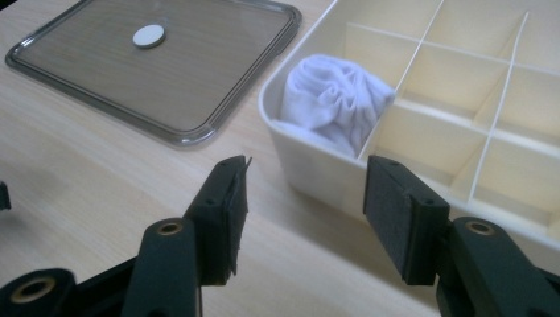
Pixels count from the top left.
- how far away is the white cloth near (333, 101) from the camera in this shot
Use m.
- 0.157 metres.
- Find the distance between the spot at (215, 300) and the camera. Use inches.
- 6.9 inches.
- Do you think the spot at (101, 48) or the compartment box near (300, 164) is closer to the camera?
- The compartment box near (300, 164).
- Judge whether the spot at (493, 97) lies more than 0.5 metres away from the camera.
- No.
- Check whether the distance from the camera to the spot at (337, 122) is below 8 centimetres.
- No.
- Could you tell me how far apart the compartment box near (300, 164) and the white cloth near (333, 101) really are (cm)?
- 4.0 centimetres.
